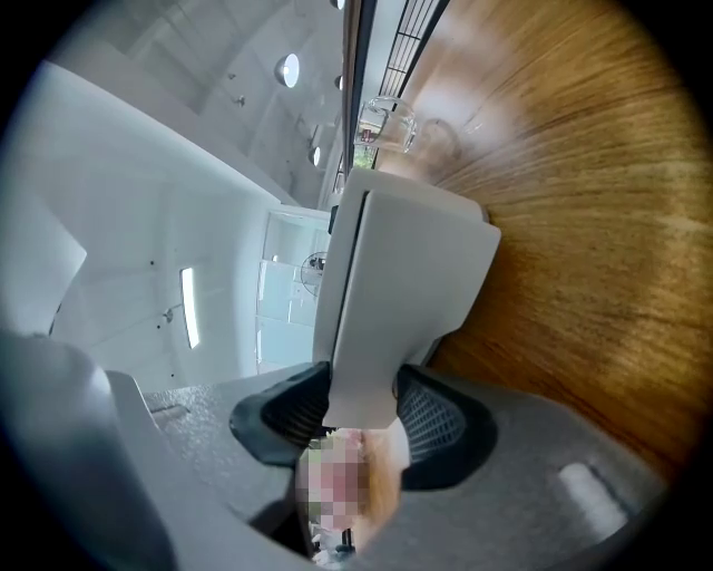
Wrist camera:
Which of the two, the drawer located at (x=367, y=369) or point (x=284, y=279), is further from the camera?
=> Point (x=284, y=279)
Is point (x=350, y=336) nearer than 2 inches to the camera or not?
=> No
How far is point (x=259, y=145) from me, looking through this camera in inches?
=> ~107.4 inches
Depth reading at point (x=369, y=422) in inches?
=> ~4.6 inches
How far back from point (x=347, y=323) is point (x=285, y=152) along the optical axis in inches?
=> ~140.5 inches
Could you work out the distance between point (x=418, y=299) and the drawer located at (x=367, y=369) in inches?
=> ~2.1 inches
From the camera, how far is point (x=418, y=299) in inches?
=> ~3.3 inches
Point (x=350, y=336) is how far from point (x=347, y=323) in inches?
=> ~0.3 inches
